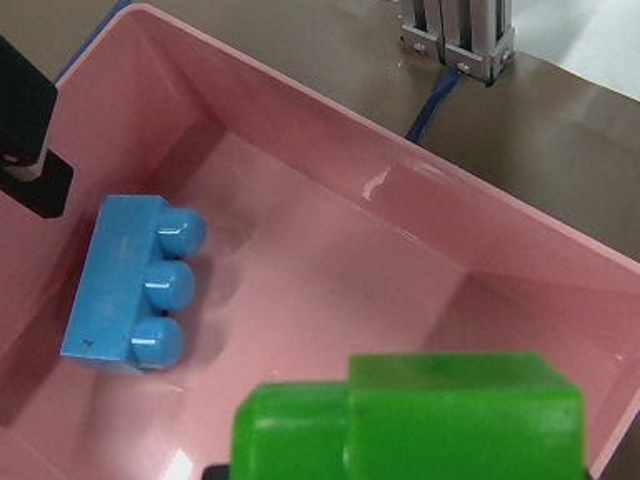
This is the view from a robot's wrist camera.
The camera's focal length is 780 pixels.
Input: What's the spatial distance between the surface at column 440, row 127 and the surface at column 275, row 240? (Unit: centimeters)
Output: Around 12.2 centimeters, point to point.
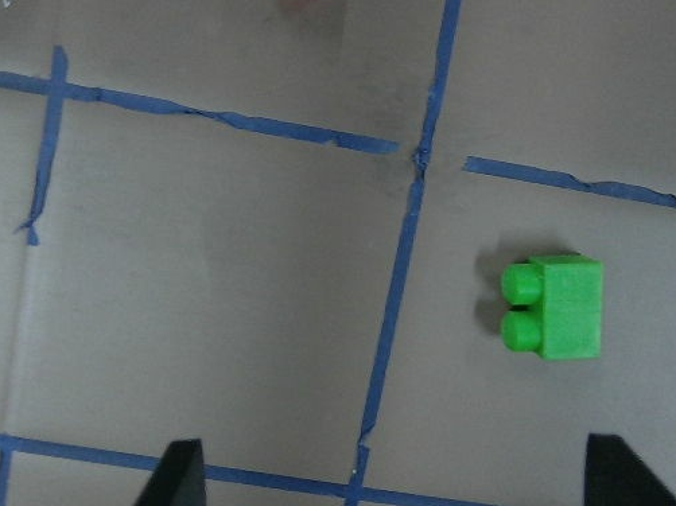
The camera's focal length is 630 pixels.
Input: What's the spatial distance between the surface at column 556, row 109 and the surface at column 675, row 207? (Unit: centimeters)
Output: Around 10.7 centimeters, point to point.
